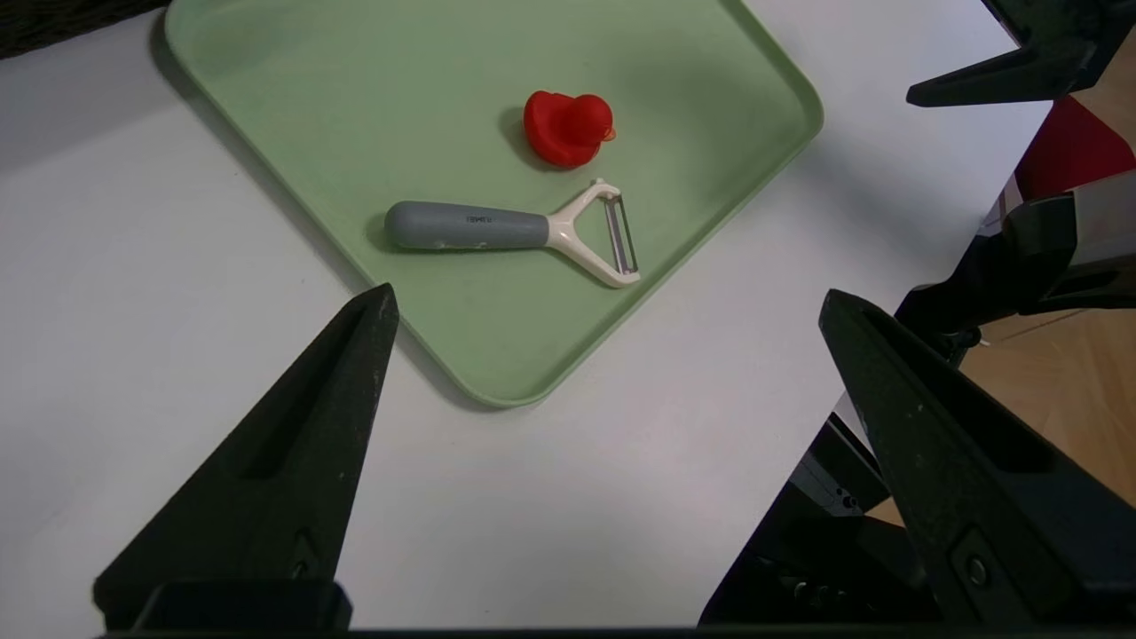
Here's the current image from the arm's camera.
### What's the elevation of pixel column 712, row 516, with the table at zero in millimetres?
Roughly 0 mm.

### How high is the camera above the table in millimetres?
Roughly 279 mm.

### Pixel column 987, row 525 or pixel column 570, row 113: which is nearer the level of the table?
Pixel column 570, row 113.

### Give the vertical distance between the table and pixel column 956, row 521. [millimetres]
Roughly 220 mm.

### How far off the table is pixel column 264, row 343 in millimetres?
Roughly 0 mm.

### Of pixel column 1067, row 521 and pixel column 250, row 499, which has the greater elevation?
Pixel column 1067, row 521.

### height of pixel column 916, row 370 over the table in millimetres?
Roughly 216 mm.

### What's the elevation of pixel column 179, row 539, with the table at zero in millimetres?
Roughly 197 mm.

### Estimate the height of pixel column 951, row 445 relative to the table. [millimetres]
Roughly 223 mm.

